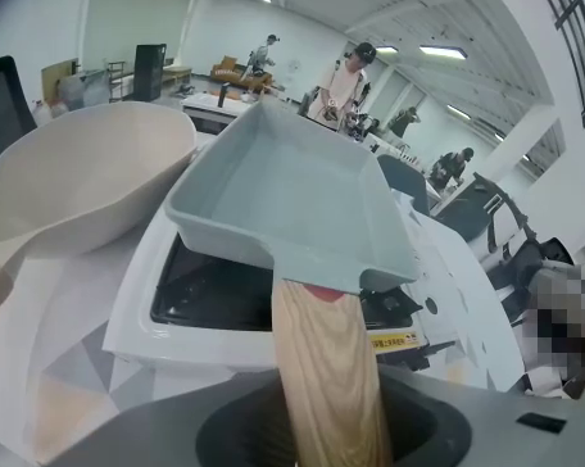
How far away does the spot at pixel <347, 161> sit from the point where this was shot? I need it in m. 0.244 meters
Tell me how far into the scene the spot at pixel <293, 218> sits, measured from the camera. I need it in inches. 7.0 inches
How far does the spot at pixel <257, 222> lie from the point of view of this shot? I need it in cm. 16.7 centimeters
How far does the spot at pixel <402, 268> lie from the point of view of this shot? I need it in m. 0.134 meters
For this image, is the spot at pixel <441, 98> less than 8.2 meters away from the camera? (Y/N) Y
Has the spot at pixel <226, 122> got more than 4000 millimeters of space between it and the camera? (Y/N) N
